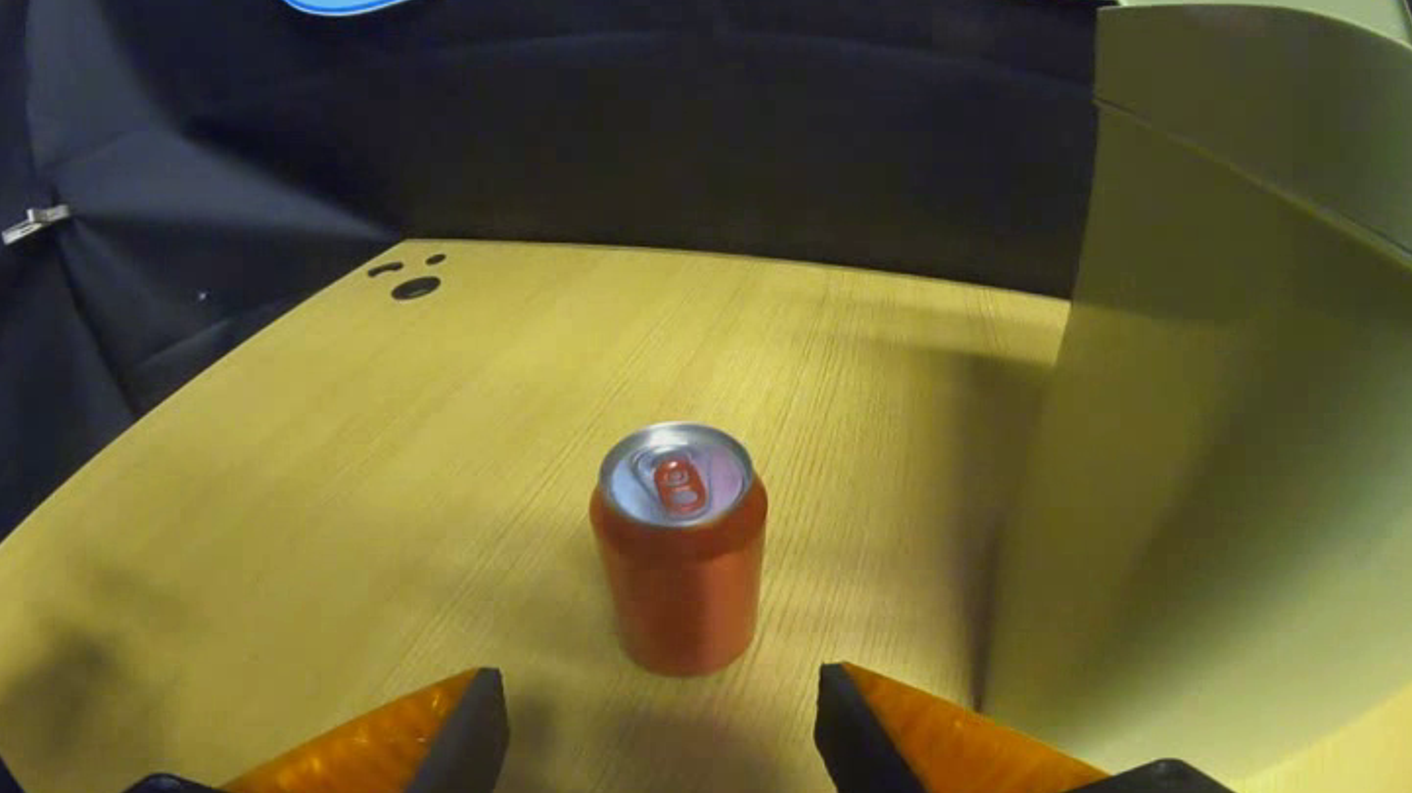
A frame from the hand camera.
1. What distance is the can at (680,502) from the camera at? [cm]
20.6 centimeters.
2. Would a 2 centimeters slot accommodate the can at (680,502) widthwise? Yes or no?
No.
